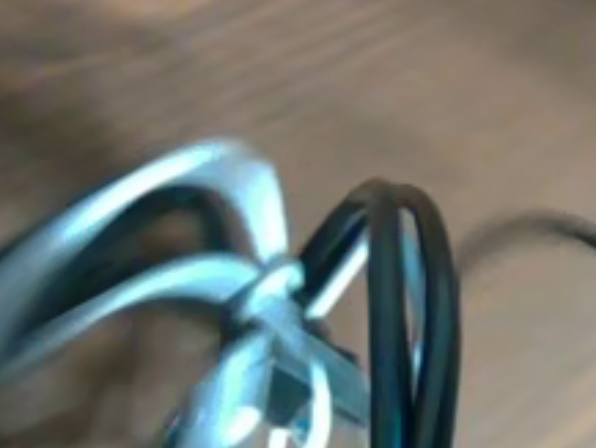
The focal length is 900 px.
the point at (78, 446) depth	0.214 m.
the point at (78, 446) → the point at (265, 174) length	0.086 m.
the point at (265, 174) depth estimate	0.249 m.
